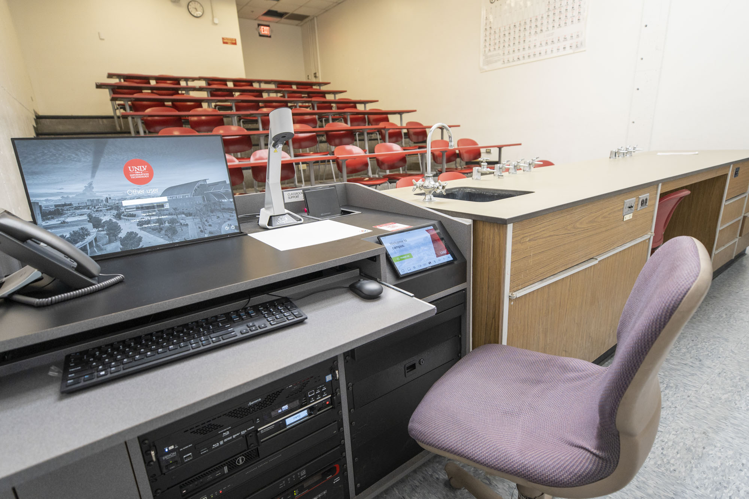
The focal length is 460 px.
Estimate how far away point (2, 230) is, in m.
0.739
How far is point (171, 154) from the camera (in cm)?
104.8
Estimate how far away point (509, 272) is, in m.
1.159
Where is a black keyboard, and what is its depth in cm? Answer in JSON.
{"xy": [174, 343], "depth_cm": 77.6}
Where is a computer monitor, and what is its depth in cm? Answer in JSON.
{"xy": [129, 191], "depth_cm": 99.8}
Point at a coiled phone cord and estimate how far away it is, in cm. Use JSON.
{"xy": [69, 293], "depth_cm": 78.9}
